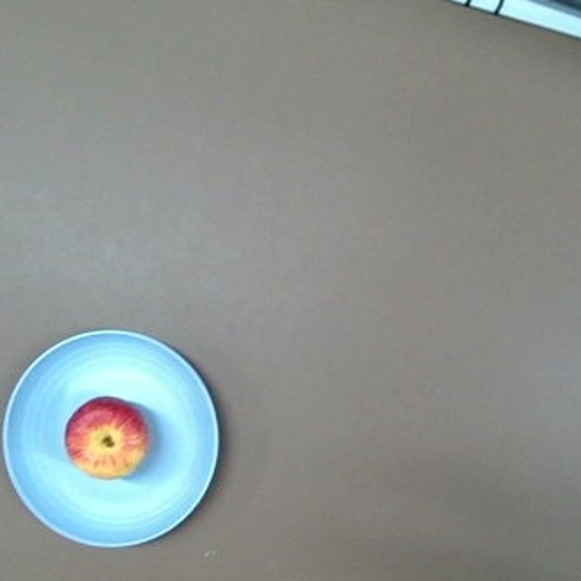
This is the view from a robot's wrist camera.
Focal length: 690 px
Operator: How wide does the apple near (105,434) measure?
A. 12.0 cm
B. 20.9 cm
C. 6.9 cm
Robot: C
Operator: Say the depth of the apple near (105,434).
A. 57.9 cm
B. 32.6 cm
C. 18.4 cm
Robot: A
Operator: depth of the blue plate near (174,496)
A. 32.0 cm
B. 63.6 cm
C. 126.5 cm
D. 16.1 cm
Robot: B
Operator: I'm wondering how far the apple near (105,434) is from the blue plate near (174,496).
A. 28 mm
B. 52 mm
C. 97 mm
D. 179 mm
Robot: C
